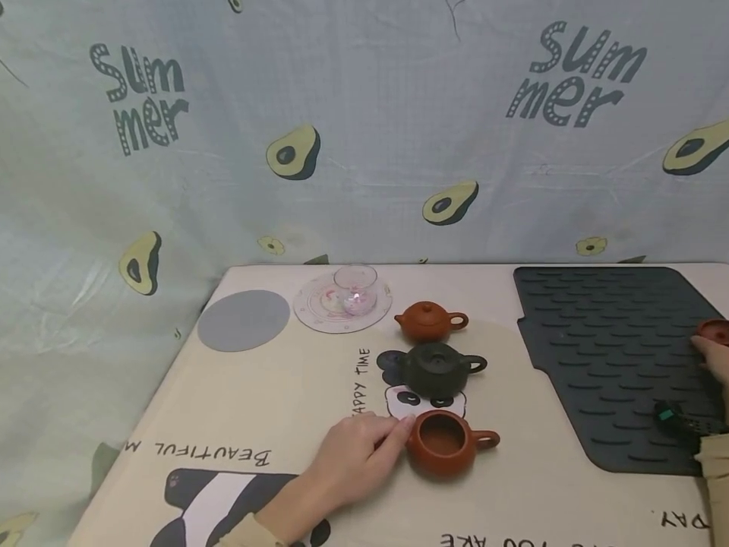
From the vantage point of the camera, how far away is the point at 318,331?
0.605m

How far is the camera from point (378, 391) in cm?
50.9

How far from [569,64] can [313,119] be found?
35.5 centimetres

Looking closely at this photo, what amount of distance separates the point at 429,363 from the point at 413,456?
0.126m

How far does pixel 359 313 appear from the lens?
0.628 meters

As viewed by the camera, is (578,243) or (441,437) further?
(578,243)

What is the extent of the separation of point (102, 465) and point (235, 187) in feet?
1.548

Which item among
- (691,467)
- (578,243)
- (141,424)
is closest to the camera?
(691,467)

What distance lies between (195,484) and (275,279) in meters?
0.393

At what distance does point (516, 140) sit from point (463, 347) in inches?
14.18

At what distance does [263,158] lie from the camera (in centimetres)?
58.1

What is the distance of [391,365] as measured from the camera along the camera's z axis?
1.781 ft

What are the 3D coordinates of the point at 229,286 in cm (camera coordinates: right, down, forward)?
(-26.1, 2.9, 70.6)

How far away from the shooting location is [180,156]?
0.542 m

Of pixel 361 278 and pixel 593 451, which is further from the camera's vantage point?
pixel 361 278

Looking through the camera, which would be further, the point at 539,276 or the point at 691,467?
the point at 539,276

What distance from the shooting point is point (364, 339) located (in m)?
0.585

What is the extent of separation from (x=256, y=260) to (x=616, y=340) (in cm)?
65.5

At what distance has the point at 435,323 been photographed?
555mm

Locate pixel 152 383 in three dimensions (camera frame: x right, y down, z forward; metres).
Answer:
(-0.304, 0.176, 0.524)

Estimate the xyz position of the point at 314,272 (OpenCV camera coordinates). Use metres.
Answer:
(-0.102, -0.003, 0.737)

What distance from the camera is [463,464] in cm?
40.5

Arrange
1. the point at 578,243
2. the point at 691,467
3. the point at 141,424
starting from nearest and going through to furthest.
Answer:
1. the point at 691,467
2. the point at 141,424
3. the point at 578,243
